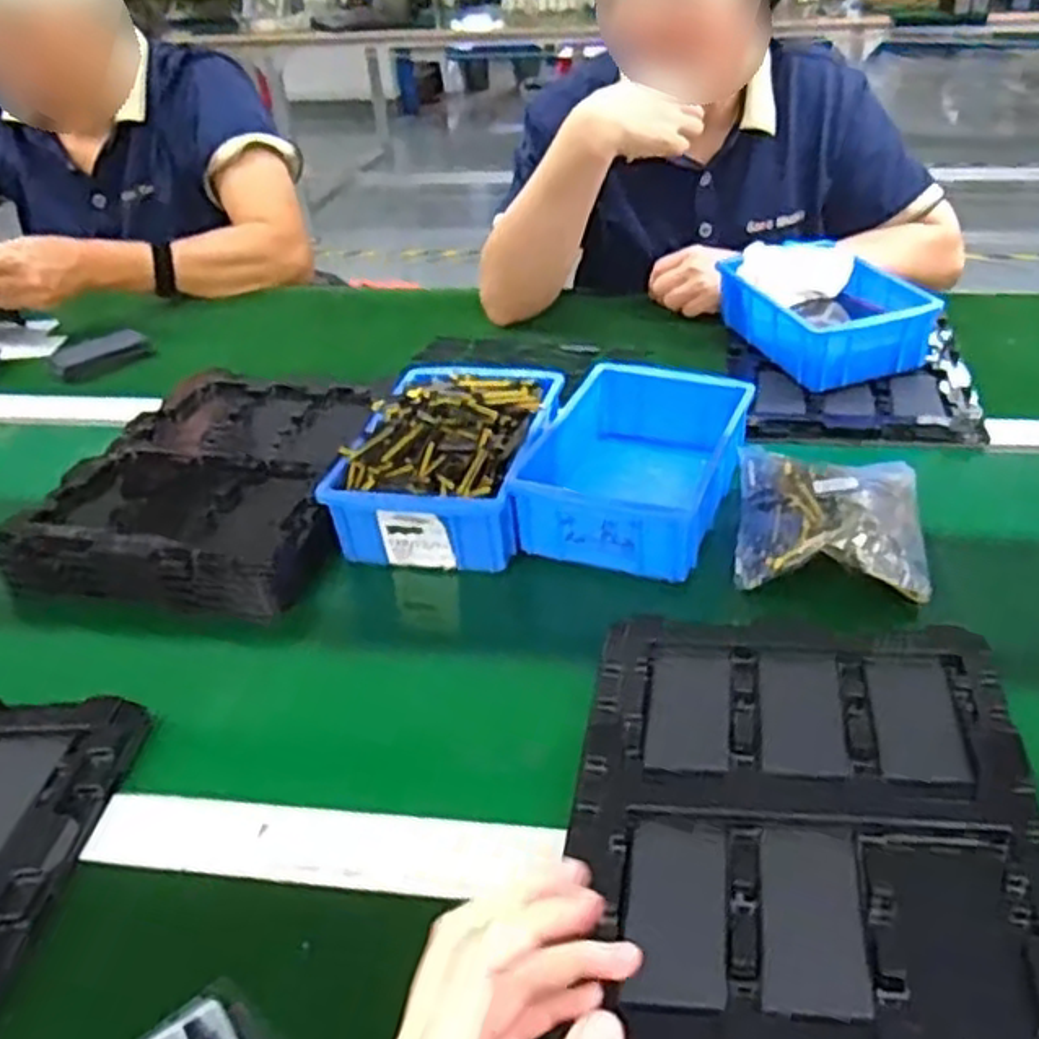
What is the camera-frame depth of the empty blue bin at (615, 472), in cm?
71.5
